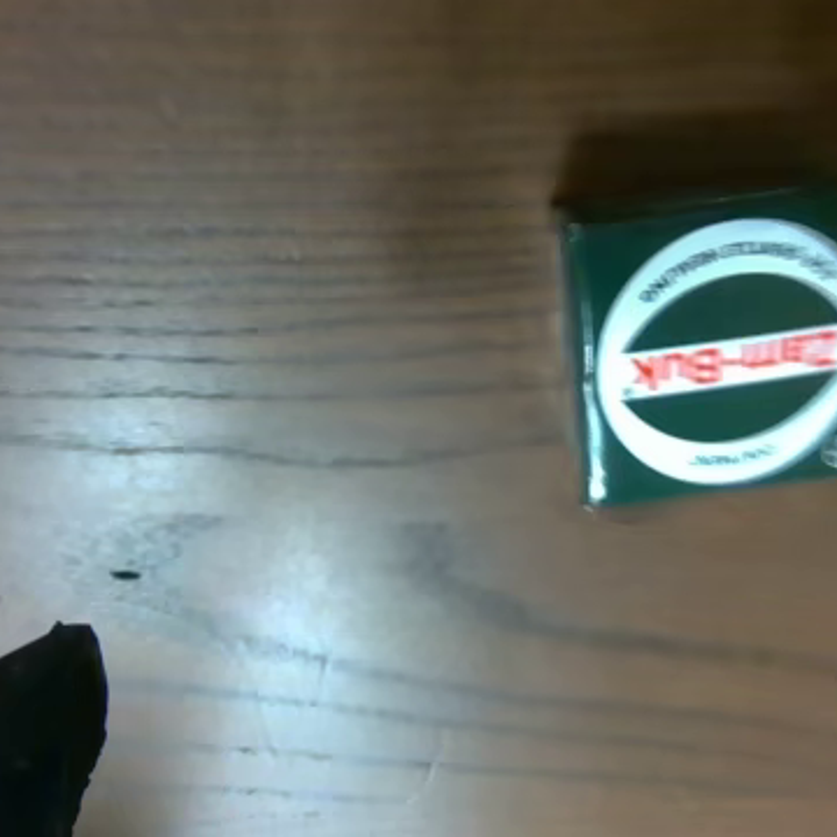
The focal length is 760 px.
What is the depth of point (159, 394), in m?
0.174
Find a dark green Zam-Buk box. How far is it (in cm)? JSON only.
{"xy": [721, 282], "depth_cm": 14.5}
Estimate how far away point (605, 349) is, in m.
0.149
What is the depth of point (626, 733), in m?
0.222
